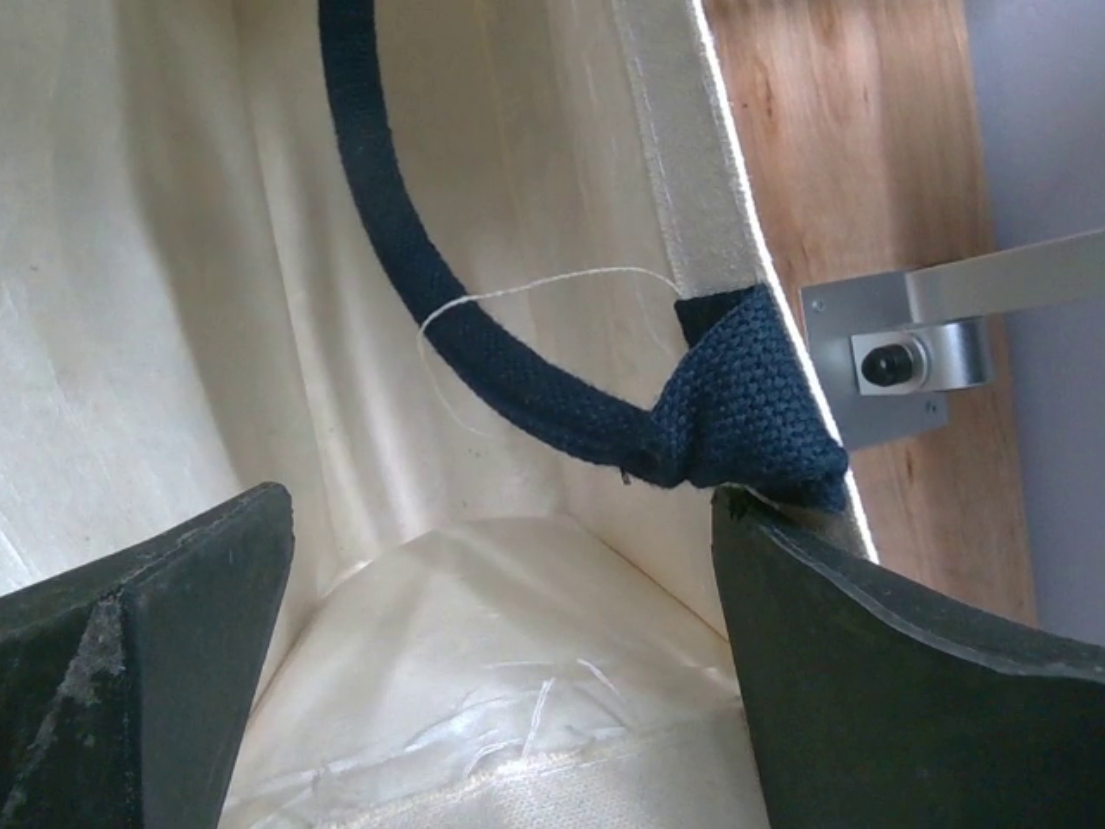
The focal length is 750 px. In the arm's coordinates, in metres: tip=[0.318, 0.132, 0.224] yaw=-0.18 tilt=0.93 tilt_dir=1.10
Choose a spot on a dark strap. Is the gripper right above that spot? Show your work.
Dark strap: at (729, 430)
Where the gripper would land: (355, 454)
Gap right in the picture ≈ 0.024 m
Gap up in the picture ≈ 0.015 m
Picture right, in the arm's axes = (cos(yaw), sin(yaw)) = (cos(-0.18), sin(-0.18)) = (0.984, -0.179)
Picture up, in the arm's axes = (-sin(yaw), cos(yaw)) = (0.179, 0.984)
Move = gap right * picture right + gap up * picture up = 0.024 * (0.984, -0.179) + 0.015 * (0.179, 0.984) = (0.026, 0.010) m
Target = tip + move = (0.318, 0.132) + (0.026, 0.010) = (0.344, 0.142) m
Distance to move = sqrt(0.026^2 + 0.010^2) = 0.028 m
Lined up (within 0.02 m)? 0.028 >= 0.02, so no
